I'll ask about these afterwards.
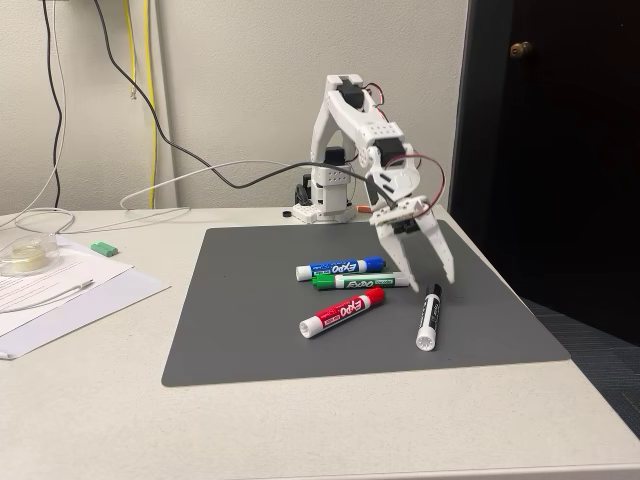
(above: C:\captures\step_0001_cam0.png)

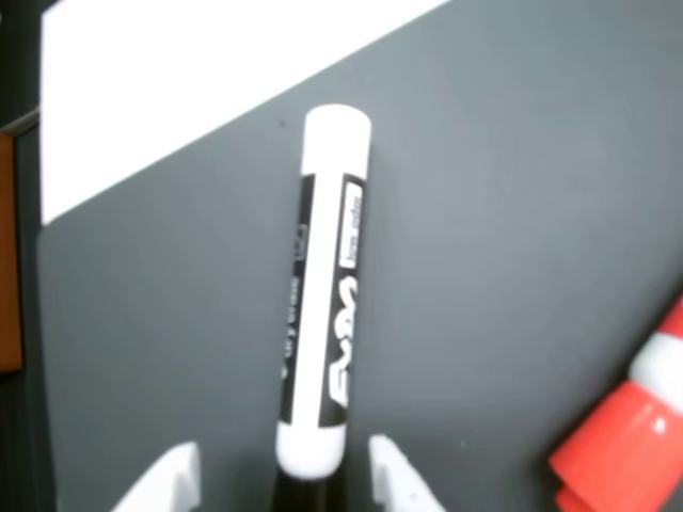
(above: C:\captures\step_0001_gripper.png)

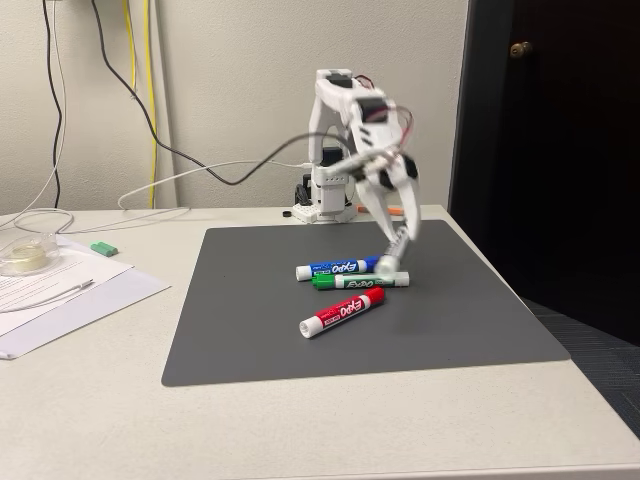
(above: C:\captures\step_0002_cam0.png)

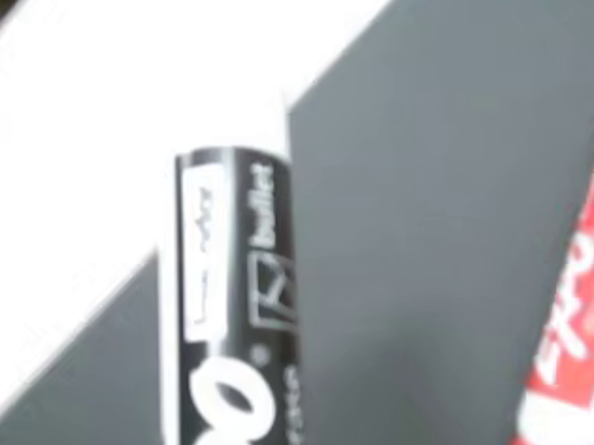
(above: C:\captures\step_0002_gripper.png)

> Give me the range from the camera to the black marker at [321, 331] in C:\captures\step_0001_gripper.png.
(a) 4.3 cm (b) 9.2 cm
(b) 9.2 cm
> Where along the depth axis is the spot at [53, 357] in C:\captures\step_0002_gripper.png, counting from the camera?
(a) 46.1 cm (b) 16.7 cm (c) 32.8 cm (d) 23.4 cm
(d) 23.4 cm
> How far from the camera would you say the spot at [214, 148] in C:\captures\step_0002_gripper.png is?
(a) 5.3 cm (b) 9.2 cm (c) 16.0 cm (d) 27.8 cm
(b) 9.2 cm
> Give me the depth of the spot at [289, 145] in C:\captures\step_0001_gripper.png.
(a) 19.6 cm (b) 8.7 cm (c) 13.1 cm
(c) 13.1 cm
